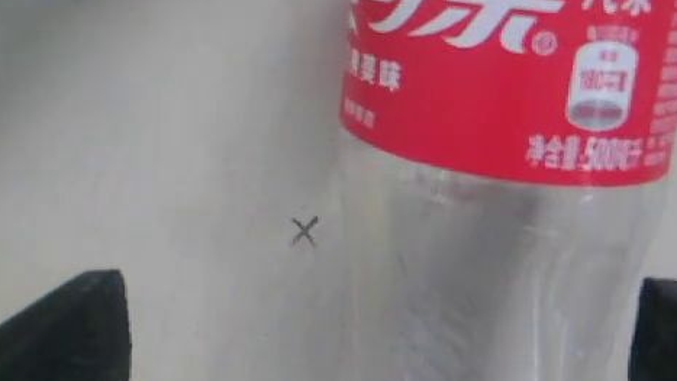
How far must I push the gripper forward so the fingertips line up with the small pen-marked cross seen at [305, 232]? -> 5.9 centimeters
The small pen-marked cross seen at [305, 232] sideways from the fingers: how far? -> 2.1 centimeters left
